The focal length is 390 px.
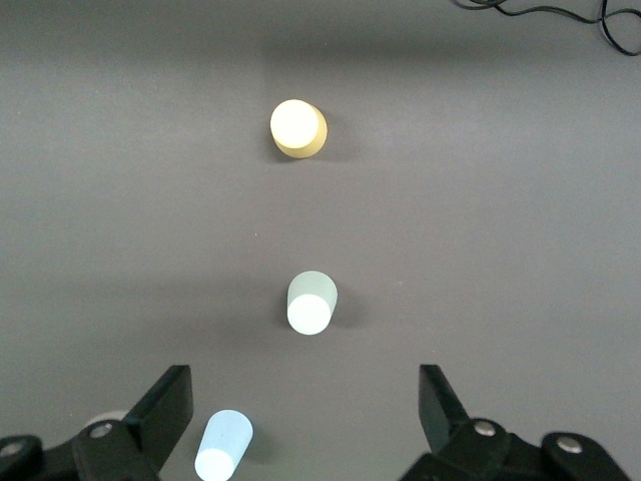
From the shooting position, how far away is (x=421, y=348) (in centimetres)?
60.1

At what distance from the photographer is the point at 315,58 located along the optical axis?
528mm

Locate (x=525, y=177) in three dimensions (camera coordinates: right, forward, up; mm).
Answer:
(288, 549, 91)

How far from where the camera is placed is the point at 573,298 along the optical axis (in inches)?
22.79

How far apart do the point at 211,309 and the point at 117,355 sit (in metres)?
0.18

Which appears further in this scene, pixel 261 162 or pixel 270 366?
pixel 270 366

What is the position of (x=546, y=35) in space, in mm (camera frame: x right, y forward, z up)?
(300, 515, 277)

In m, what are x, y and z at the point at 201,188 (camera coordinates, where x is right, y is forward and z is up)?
(-0.177, 0.565, 0.077)

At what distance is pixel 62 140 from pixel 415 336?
59.8 centimetres

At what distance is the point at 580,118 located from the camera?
53.2cm

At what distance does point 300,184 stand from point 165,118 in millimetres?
213

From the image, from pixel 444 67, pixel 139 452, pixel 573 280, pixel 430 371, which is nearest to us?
pixel 139 452

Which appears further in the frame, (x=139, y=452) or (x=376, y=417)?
(x=376, y=417)

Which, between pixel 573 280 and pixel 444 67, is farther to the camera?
pixel 573 280

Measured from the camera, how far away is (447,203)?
1.834 ft

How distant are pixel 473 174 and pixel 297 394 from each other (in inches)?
16.95

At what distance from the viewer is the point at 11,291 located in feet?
1.98

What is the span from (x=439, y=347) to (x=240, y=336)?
1.013 feet

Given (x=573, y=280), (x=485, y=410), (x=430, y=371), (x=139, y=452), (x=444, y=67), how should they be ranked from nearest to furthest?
(x=139, y=452), (x=430, y=371), (x=444, y=67), (x=573, y=280), (x=485, y=410)

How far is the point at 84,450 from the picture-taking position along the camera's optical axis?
0.321 ft

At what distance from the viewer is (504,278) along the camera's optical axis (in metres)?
0.58

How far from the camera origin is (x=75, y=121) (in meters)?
0.55

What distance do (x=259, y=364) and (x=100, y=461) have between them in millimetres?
543
